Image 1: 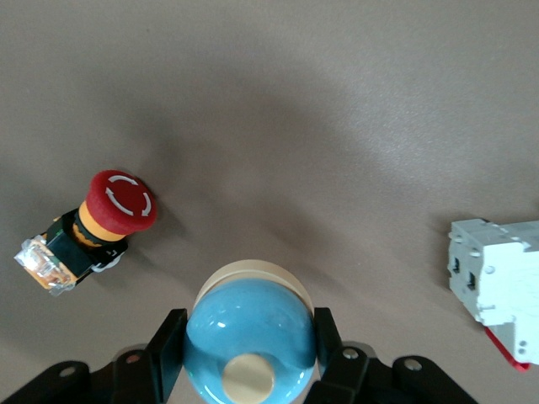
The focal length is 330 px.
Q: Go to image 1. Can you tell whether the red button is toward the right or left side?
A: left
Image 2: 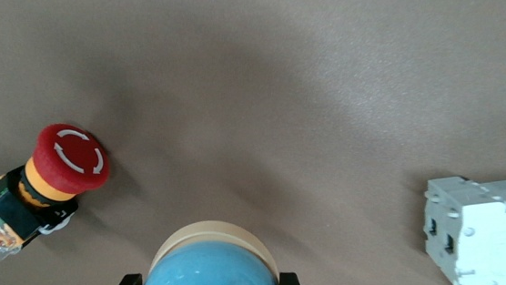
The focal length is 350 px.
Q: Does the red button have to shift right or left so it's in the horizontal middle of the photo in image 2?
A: right
